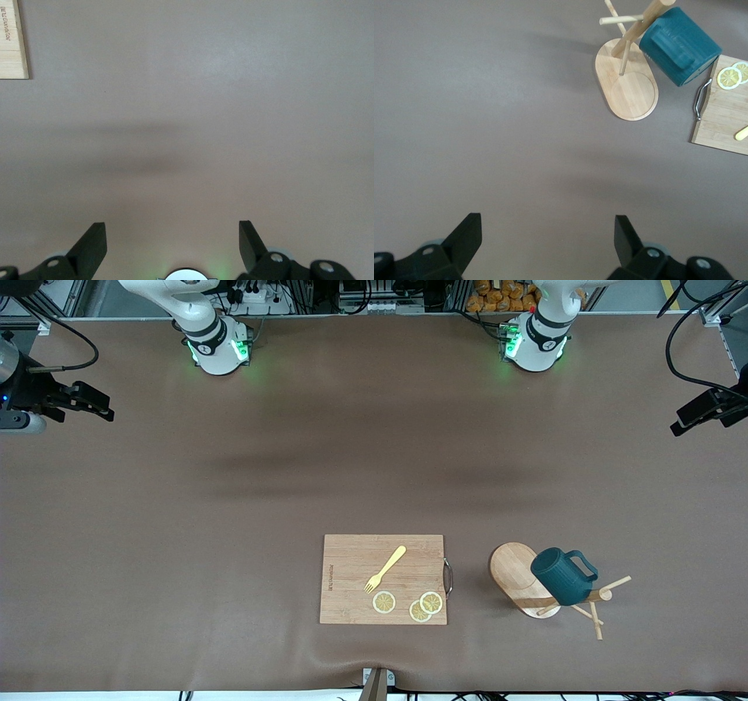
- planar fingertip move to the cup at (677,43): Right by 0.18 m; up by 0.19 m
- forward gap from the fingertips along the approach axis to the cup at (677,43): 0.18 m
